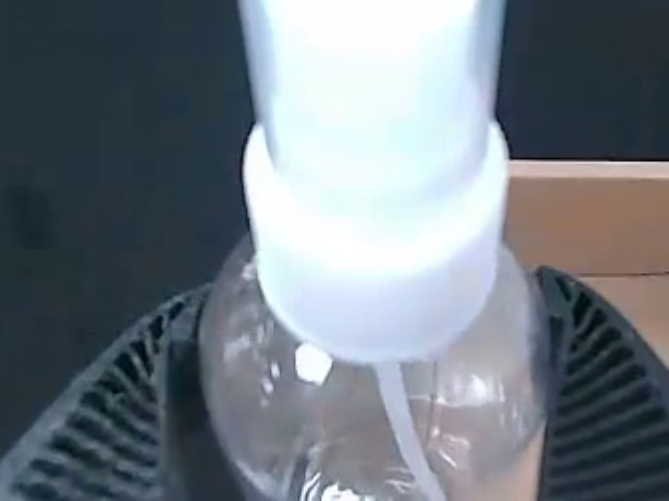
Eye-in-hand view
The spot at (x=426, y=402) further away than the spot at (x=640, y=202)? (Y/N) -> N
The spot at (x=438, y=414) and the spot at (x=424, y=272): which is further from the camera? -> The spot at (x=438, y=414)
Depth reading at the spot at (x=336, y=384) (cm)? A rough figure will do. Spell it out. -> Eleven centimetres
